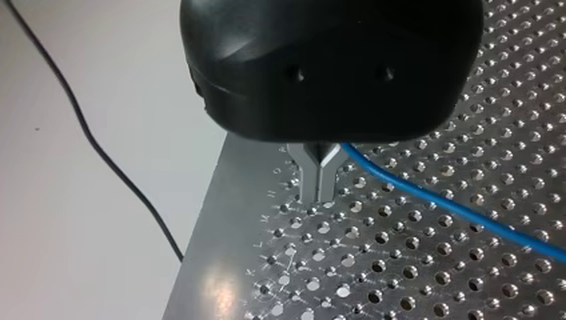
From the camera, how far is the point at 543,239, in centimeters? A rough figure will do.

27

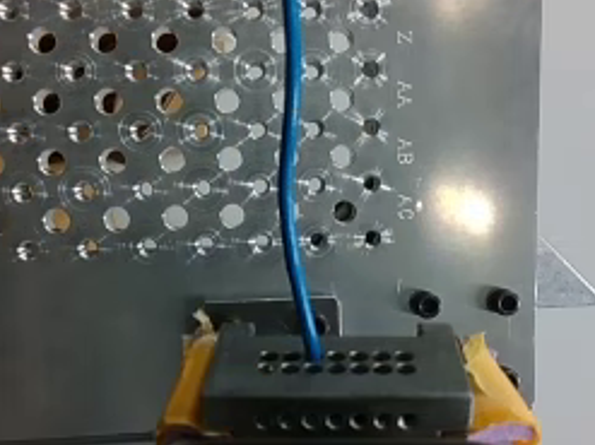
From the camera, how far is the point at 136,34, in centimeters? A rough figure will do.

25

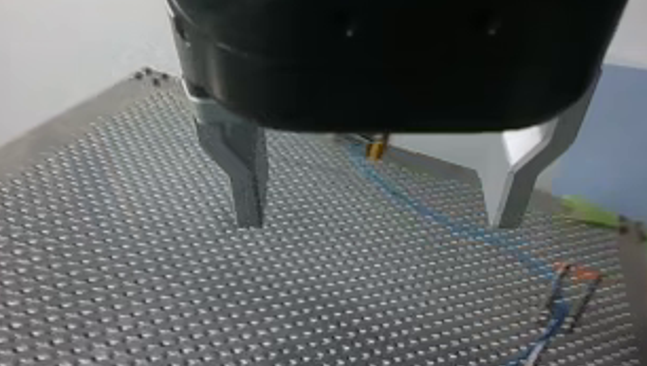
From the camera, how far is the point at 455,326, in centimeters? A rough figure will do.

67

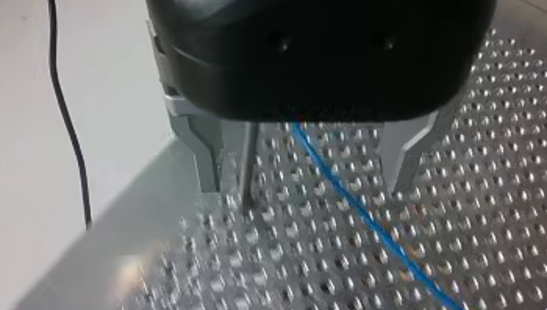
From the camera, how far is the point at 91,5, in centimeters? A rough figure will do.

44

